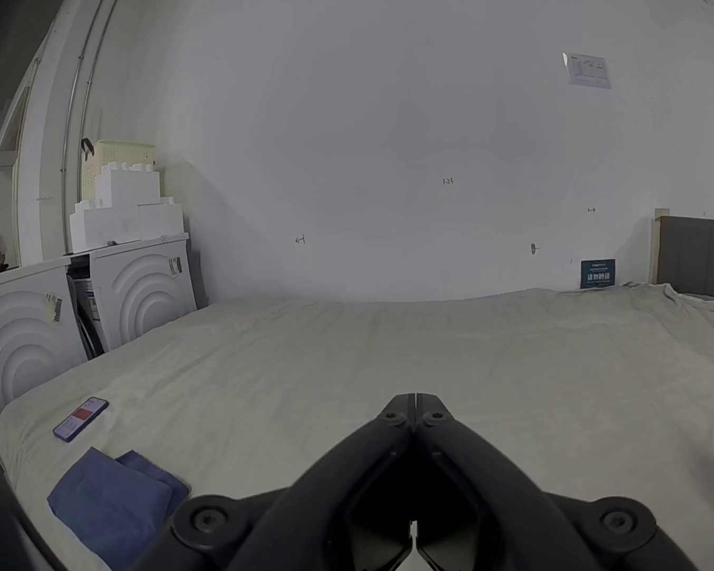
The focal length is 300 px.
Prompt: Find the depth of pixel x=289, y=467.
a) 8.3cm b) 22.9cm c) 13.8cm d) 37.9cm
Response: d

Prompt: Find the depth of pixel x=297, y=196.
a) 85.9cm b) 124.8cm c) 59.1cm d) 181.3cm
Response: b

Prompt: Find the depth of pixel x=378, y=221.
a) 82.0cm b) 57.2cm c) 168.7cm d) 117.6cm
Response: d

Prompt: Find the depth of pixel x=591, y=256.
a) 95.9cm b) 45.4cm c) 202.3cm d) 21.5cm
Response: a

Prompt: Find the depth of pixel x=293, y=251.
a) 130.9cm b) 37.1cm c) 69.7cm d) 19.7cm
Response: a

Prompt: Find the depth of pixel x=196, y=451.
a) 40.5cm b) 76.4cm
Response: a

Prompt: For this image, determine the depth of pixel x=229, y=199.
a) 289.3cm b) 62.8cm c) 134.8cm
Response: c

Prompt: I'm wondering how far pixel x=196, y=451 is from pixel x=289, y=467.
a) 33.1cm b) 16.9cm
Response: b

